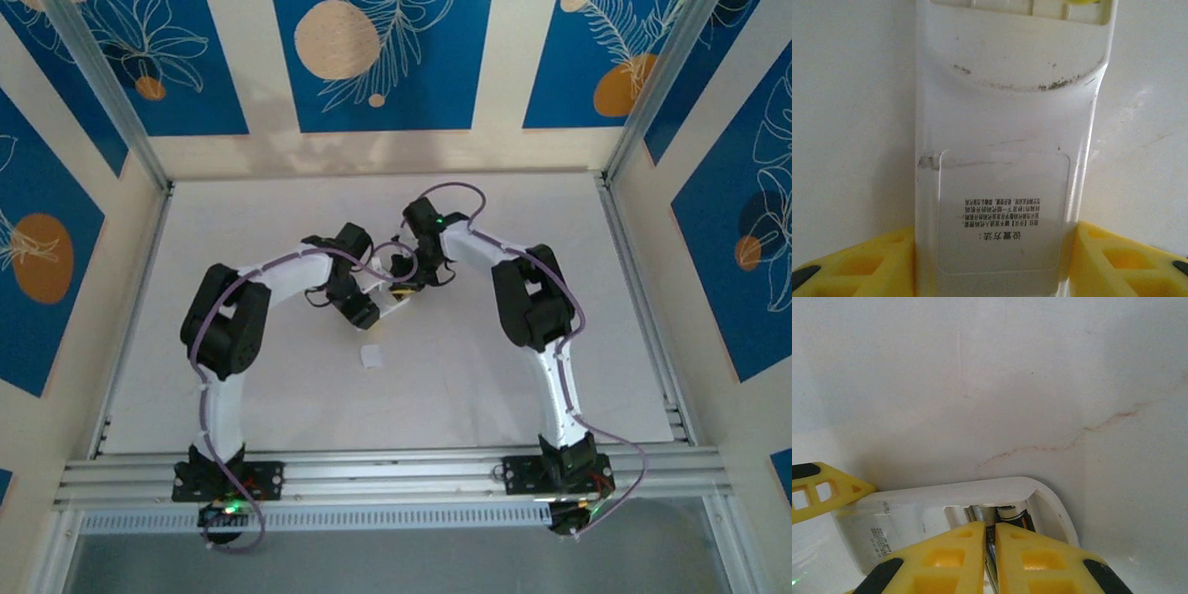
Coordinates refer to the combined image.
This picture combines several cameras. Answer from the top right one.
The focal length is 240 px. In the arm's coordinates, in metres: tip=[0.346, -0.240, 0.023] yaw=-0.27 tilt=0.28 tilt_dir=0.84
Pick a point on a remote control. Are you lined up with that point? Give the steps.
Remote control: at (1008, 93)
Going straight down, the gripper lands at: (994, 238)
Offset right in the picture: about 0.002 m
Offset up in the picture: about 0.054 m
Picture right, in the arm's axes = (cos(yaw), sin(yaw)) = (cos(-0.27), sin(-0.27)) = (0.964, -0.267)
Picture up, in the arm's axes = (-sin(yaw), cos(yaw)) = (0.267, 0.964)
Move = offset right * picture right + offset up * picture up = 0.002 * (0.964, -0.267) + 0.054 * (0.267, 0.964) = (0.016, 0.052) m
New position = tip + move = (0.346, -0.240) + (0.016, 0.052) = (0.362, -0.188) m
Distance to move = sqrt(0.016^2 + 0.052^2) = 0.054 m
Lined up (within 0.02 m)? 0.054 >= 0.02, so no
